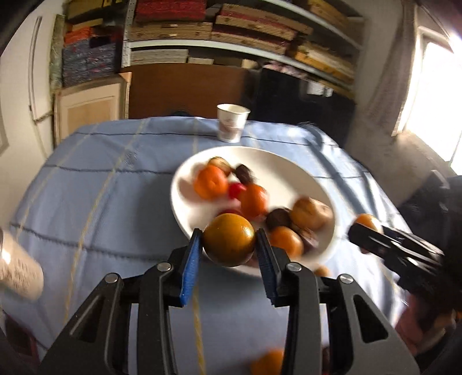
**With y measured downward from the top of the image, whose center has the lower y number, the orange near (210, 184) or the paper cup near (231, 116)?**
the paper cup

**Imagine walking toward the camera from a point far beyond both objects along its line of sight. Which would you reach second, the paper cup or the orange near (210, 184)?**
the orange

